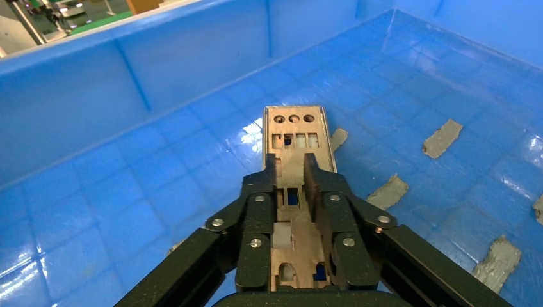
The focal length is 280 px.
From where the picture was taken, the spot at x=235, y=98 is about 24.5 cm away.
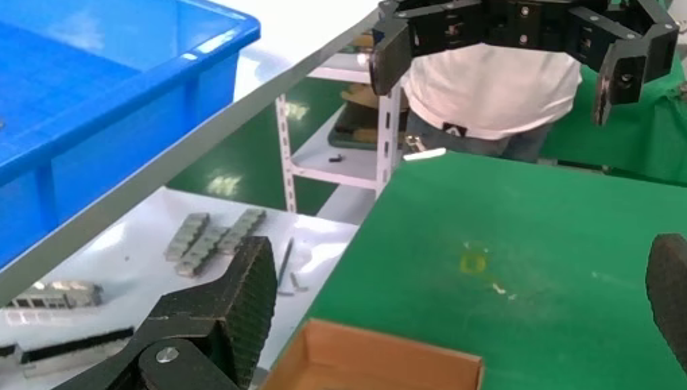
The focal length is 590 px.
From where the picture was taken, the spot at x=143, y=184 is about 38.0 cm away.
